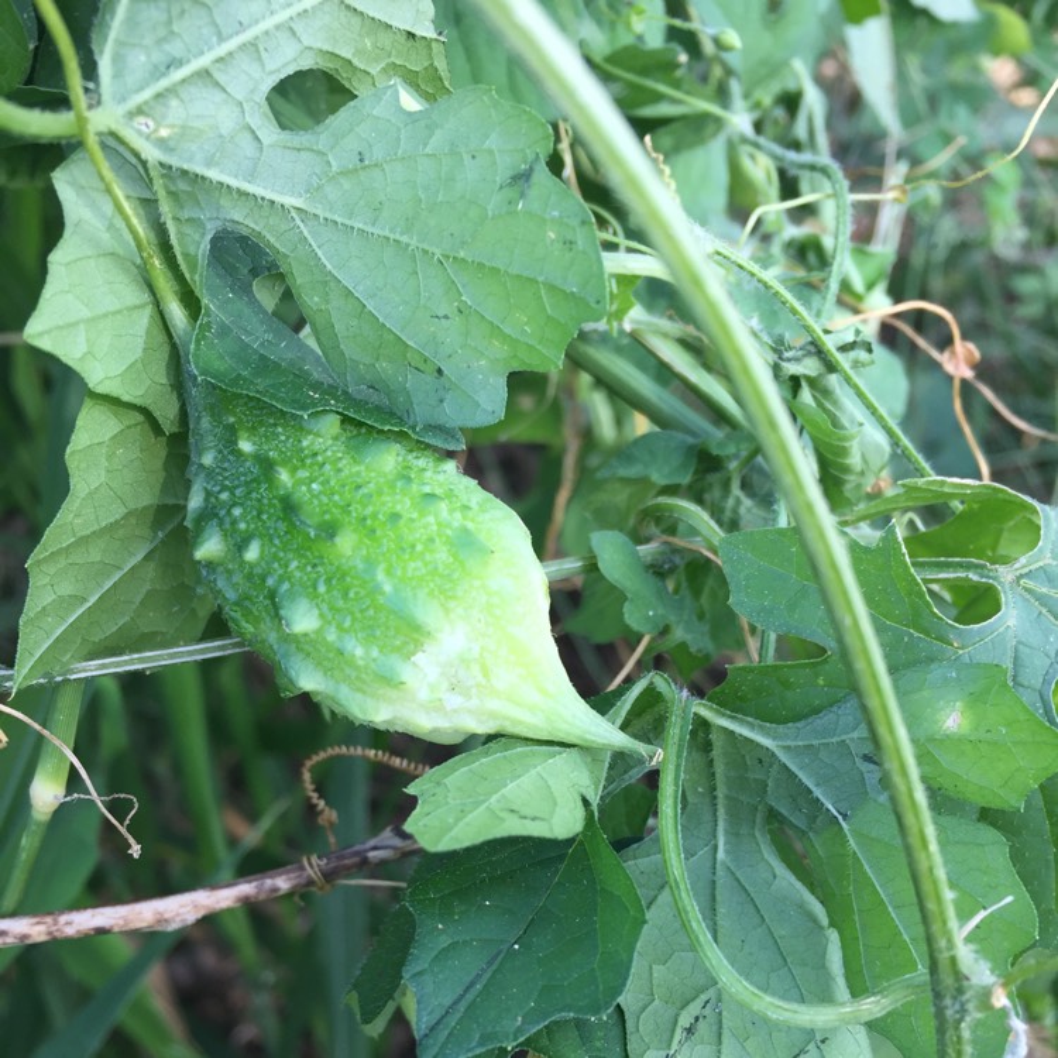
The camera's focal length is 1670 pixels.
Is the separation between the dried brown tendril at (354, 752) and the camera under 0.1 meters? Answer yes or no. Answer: no
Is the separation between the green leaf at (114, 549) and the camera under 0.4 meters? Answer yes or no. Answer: yes
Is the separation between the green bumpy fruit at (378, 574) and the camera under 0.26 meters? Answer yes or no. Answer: yes
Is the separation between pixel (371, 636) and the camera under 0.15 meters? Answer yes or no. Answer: no
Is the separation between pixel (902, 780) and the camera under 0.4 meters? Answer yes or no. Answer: yes
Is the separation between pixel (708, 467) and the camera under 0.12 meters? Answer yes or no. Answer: no
